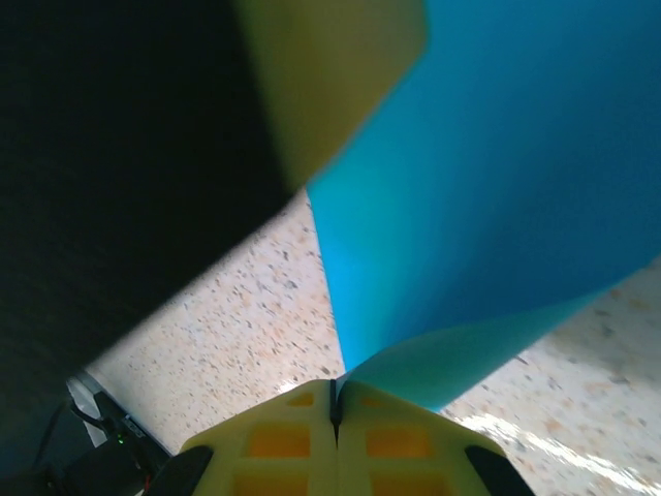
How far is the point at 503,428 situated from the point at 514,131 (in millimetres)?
80

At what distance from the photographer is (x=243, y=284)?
17.6 cm

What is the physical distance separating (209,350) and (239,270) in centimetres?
7.6

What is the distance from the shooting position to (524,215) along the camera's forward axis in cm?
8.6

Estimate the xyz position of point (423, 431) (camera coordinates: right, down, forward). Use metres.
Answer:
(0.016, 0.030, 0.068)

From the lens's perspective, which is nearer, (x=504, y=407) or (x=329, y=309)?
(x=504, y=407)

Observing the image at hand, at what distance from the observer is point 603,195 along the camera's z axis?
7.5cm

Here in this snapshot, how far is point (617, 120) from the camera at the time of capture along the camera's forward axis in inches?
2.76

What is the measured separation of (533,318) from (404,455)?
0.044 meters

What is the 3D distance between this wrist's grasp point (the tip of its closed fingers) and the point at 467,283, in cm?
4.2

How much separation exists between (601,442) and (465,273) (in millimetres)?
50

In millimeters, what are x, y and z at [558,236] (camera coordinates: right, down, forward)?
(47, -3, 83)

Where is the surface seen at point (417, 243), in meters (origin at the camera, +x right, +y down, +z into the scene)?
(0.022, -0.002, 0.106)

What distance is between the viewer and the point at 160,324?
264 millimetres

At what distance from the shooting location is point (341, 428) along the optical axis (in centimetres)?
6.8

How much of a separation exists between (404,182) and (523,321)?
44 mm

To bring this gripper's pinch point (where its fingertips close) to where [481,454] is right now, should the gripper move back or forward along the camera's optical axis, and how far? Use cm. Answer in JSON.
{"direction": "back", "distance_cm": 3.3}

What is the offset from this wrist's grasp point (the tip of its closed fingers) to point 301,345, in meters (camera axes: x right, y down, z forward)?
(-0.014, 0.003, 0.070)

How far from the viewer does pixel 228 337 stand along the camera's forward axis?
0.204m

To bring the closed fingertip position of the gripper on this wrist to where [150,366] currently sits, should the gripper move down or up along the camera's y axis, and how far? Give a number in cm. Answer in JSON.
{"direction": "down", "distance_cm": 5.4}

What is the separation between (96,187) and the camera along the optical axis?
0.030 metres

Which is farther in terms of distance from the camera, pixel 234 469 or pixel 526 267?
pixel 526 267

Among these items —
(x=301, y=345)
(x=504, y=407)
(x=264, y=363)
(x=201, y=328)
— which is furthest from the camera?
(x=201, y=328)

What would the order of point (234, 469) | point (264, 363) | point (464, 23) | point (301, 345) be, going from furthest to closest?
point (264, 363) > point (301, 345) > point (464, 23) > point (234, 469)

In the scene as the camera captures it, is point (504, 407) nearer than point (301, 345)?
Yes

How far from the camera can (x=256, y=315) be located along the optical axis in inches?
6.97

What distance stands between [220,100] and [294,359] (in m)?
0.149
